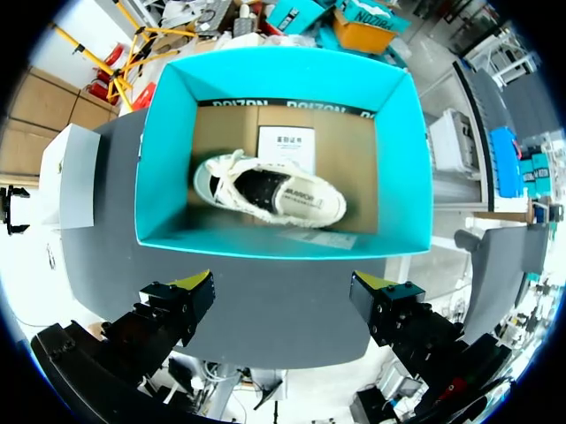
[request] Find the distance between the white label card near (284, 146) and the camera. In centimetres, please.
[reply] About 34.4 cm.
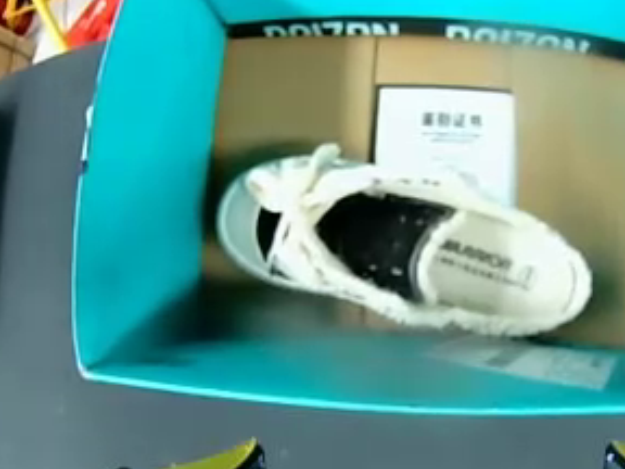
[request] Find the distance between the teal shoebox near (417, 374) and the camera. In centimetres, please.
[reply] About 22.7 cm.
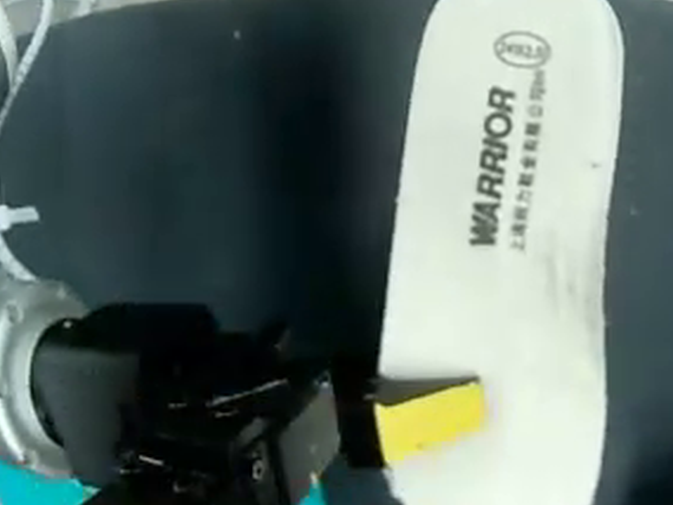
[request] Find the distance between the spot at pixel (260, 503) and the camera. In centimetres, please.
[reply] About 7.8 cm.
